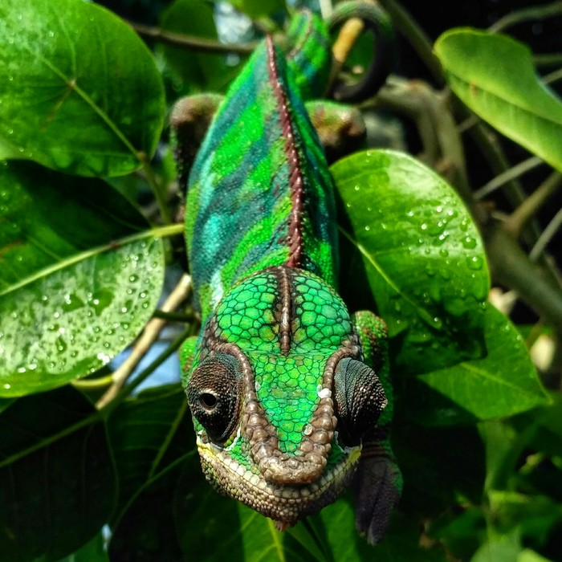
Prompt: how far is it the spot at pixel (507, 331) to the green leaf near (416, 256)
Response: Approximately 3.0cm.

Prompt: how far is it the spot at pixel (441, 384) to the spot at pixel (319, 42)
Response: Approximately 14.6cm.

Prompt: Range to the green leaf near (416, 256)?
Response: Approximately 24.9cm.

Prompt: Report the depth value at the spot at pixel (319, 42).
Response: Approximately 35.4cm.

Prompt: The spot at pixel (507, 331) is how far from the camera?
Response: Approximately 25.4cm.

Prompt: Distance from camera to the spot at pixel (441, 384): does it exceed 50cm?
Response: Nope.

